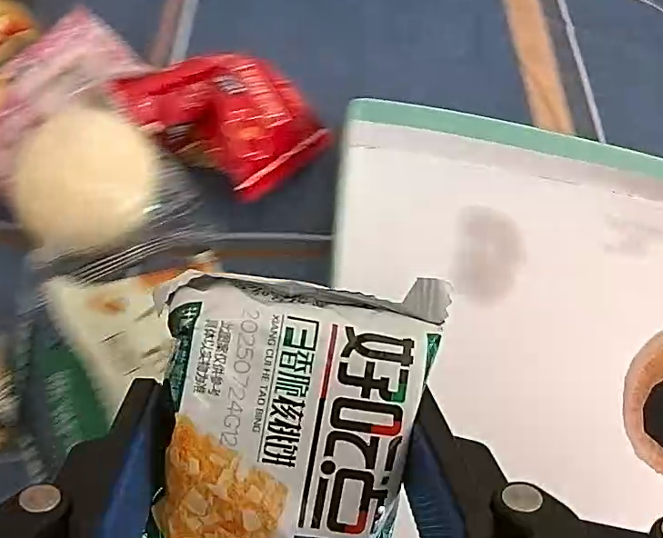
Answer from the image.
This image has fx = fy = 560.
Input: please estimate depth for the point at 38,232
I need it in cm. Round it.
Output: Looks like 18 cm.
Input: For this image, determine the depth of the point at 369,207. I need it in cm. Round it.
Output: The point at 369,207 sits about 24 cm away.
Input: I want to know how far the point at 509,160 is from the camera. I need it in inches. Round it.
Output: Maybe 10 in.
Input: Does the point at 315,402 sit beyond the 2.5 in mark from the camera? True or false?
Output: true
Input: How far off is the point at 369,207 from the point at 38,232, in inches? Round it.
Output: ~5 in
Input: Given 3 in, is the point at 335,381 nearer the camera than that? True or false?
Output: false
